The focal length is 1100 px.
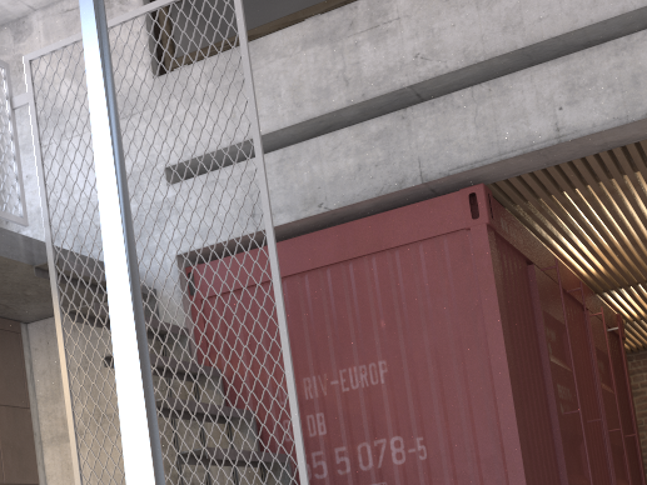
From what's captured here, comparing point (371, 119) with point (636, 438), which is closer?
point (371, 119)

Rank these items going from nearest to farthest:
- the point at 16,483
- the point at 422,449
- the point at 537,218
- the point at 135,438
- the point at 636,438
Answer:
the point at 135,438 < the point at 422,449 < the point at 16,483 < the point at 537,218 < the point at 636,438

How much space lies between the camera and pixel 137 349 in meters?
2.32

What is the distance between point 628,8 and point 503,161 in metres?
0.94

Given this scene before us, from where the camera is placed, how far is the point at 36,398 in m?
7.09

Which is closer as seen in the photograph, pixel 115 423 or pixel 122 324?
pixel 122 324

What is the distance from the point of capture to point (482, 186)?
627 cm

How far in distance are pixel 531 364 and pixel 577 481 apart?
0.99 m

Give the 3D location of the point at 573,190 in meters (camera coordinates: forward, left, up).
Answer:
(6.93, -1.50, 0.29)

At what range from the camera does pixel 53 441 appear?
6.97 metres

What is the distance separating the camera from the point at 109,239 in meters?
2.40

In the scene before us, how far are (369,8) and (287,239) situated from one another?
1.38m

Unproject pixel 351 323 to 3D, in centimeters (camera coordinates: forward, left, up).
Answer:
(643, -16, -46)

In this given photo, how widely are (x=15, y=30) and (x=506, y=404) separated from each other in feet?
13.8

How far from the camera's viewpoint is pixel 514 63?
6411mm

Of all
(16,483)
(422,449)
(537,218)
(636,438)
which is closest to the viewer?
(422,449)

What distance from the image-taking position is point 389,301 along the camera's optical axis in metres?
6.36

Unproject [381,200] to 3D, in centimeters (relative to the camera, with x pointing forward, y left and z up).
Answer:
(648, -32, 22)

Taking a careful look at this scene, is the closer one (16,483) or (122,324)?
(122,324)

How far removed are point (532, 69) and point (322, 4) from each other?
54.6 inches

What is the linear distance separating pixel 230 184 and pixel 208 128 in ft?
1.29

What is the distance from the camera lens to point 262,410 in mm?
6540

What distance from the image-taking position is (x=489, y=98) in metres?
6.25
